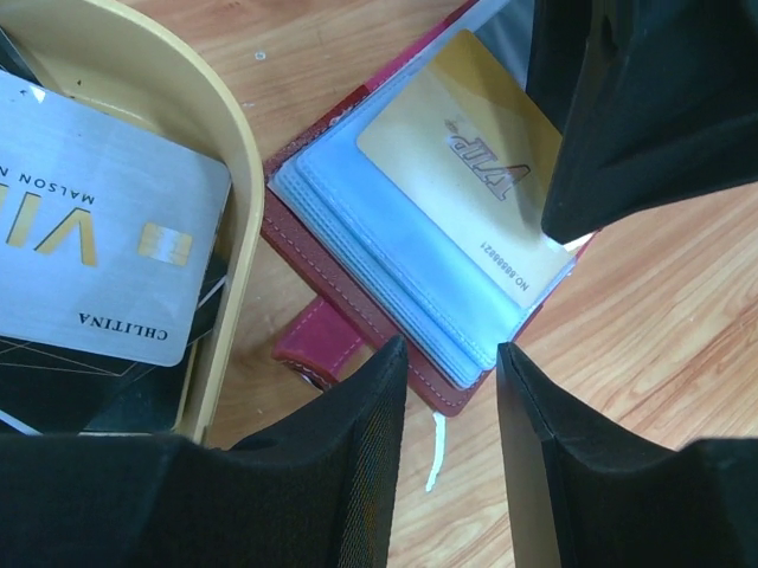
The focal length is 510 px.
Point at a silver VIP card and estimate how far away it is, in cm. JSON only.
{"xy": [84, 204], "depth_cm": 11.3}
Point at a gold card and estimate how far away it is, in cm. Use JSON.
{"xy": [461, 141], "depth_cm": 17.5}
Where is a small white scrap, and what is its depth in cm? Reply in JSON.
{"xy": [439, 419], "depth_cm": 18.3}
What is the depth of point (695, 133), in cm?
12.6
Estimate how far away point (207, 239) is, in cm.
13.0
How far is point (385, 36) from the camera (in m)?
0.178
